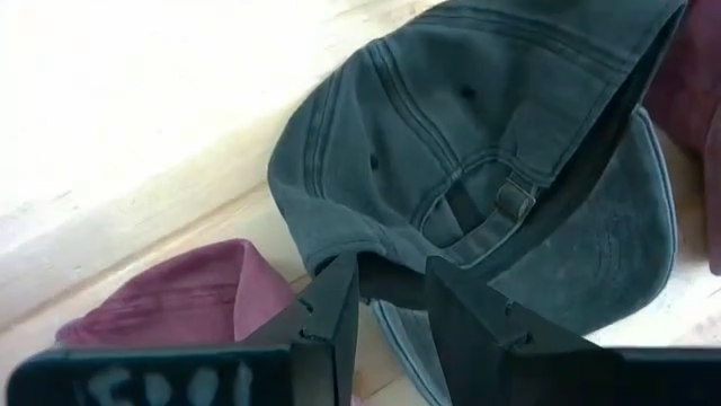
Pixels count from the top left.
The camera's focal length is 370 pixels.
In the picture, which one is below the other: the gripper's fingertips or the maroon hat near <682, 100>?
The gripper's fingertips.

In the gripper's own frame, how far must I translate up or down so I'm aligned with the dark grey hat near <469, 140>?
Up by 0.020 metres.

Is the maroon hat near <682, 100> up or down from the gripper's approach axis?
Up.

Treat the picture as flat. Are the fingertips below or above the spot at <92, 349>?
Above.

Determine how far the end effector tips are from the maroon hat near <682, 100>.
0.221 metres.

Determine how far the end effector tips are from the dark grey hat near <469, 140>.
0.122 metres.

